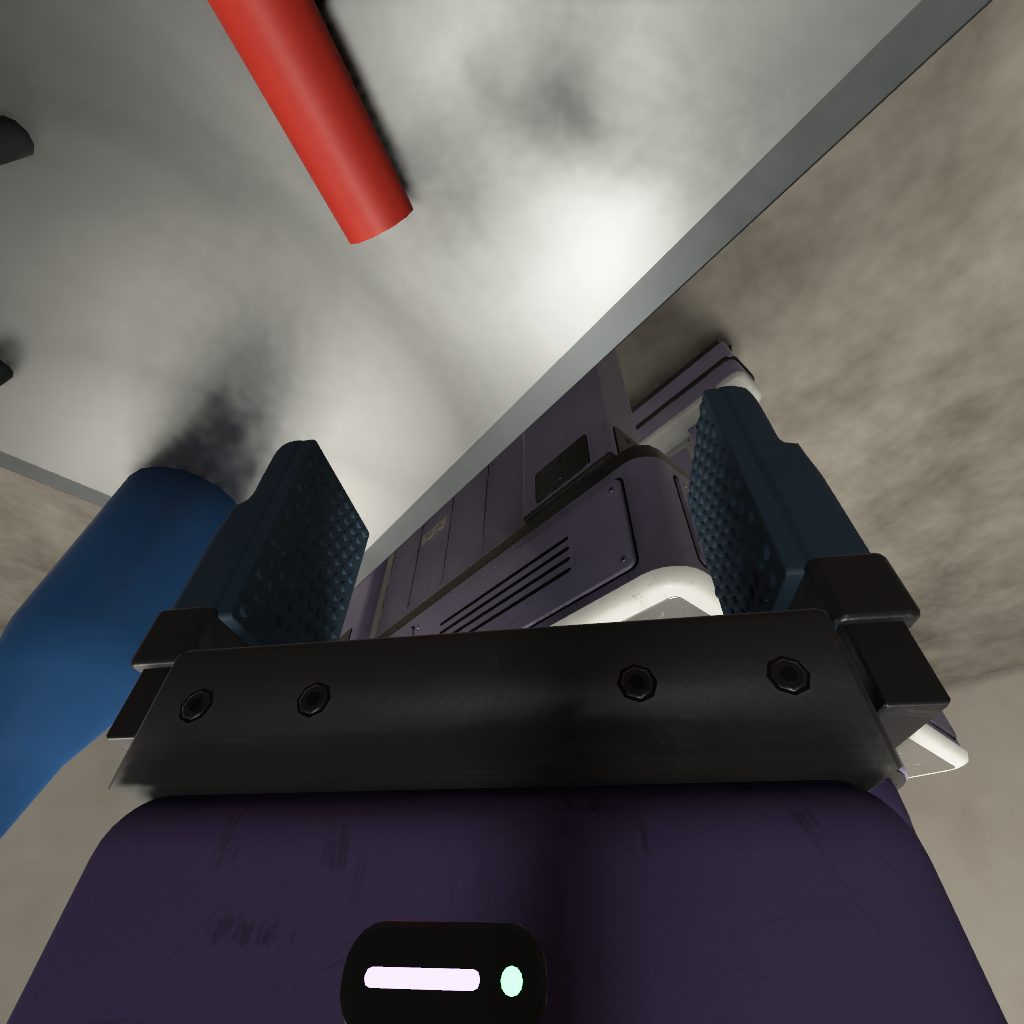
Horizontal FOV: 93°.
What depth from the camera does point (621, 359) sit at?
1230 millimetres

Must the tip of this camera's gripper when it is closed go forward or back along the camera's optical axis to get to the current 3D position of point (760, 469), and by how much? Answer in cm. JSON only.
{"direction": "back", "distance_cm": 4.0}

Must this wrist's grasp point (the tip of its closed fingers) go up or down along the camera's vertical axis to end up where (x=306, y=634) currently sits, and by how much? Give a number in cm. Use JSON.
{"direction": "down", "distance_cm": 3.9}

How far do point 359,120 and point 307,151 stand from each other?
0.025 m

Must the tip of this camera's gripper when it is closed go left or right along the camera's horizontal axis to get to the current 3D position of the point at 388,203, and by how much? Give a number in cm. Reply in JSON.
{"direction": "left", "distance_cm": 5.6}

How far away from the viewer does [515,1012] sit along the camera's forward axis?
41 mm

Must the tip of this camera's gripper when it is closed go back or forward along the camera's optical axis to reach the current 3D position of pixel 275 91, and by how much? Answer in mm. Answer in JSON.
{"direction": "forward", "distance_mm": 58}

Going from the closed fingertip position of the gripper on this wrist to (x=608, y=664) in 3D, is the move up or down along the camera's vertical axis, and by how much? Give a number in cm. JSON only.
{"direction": "down", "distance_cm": 3.1}

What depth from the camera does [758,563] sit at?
8.5 cm

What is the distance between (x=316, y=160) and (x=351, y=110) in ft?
0.079

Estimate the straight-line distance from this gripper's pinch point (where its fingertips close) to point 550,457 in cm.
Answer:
38.5

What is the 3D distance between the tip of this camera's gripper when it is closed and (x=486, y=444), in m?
0.231

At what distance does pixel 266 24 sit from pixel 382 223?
0.071m

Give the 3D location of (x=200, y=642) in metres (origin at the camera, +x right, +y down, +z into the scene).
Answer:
(-0.054, 0.023, 0.084)

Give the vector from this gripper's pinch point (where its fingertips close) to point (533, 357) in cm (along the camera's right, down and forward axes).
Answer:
(1.4, -8.7, 17.5)

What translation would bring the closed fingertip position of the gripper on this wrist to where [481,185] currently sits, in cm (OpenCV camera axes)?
(-1.5, -15.1, 10.8)

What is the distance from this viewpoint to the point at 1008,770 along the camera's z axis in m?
2.239

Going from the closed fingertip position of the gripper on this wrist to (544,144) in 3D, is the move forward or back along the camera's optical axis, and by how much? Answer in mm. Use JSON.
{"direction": "forward", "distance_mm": 96}

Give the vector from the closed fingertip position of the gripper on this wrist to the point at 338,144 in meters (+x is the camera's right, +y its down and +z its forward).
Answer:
(-0.072, -0.141, 0.070)

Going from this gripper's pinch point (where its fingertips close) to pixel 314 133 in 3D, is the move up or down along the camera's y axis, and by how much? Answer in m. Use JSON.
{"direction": "up", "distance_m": 0.143}
